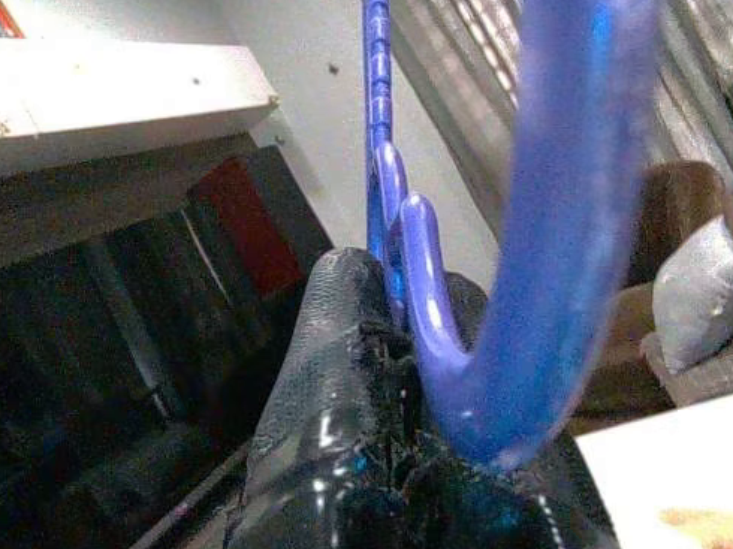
Q: I want to know how far the spot at column 347, row 373 is from the camera.
Options: 12.0 cm | 2.0 cm | 3.6 cm | 6.6 cm
A: 6.6 cm
Q: In terms of distance from the camera, does the spot at column 723, row 240 exceed the spot at column 358, row 258?
Options: No | Yes
A: Yes
Q: Quick one: the spot at column 498, row 398 nearer the lens than the spot at column 669, row 287?
Options: Yes | No
A: Yes
Q: Camera-to-spot at column 594, row 139 range?
Options: 4.0 cm | 6.8 cm | 2.3 cm
A: 6.8 cm
Q: Need depth of the spot at column 554, row 126 from the camera.
Options: 1.8 cm | 6.9 cm | 3.6 cm
A: 6.9 cm
